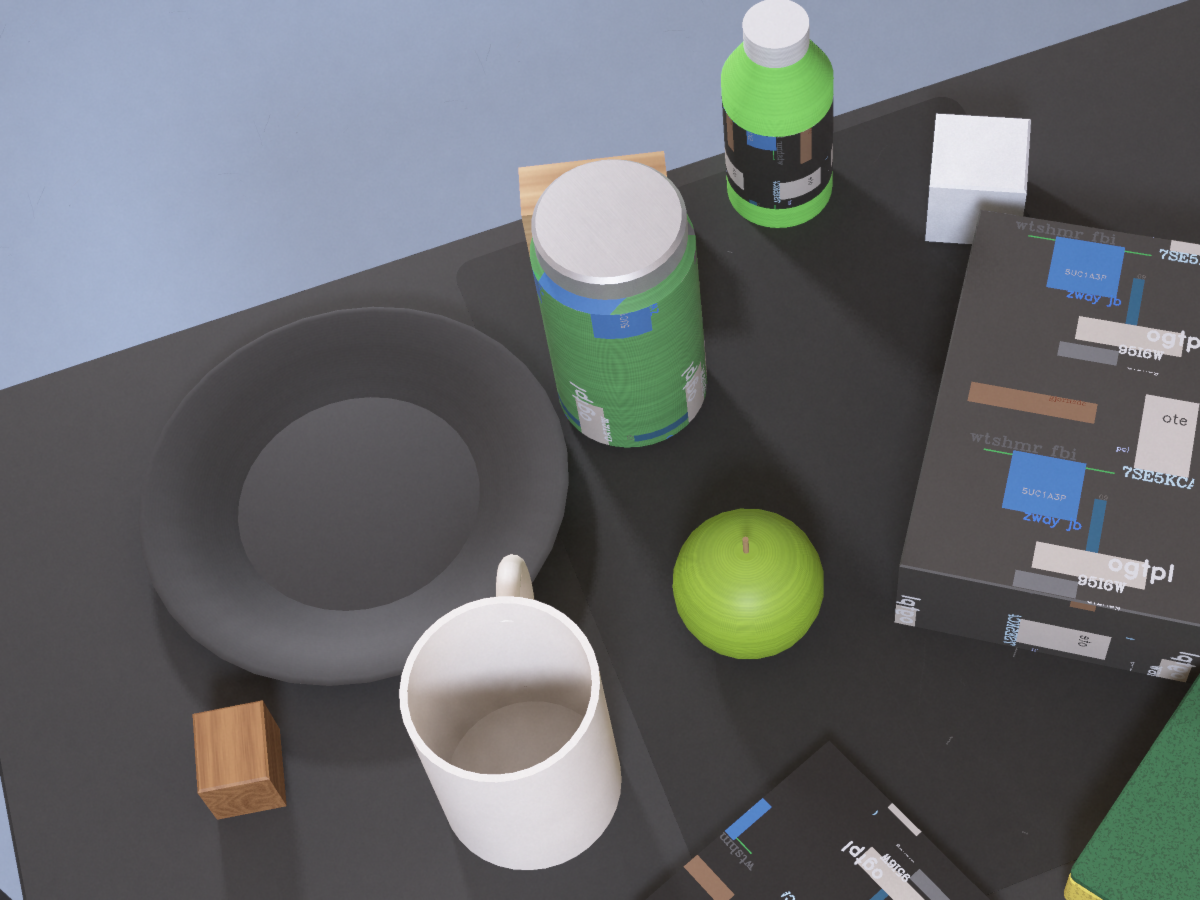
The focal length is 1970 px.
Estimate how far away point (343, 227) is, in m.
2.09
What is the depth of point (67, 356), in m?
2.04
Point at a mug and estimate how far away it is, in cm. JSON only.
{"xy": [512, 718], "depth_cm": 84.8}
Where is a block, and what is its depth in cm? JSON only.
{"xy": [975, 173], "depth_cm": 92.4}
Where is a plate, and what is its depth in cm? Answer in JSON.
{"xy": [349, 491], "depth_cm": 91.4}
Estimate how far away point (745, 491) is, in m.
0.90
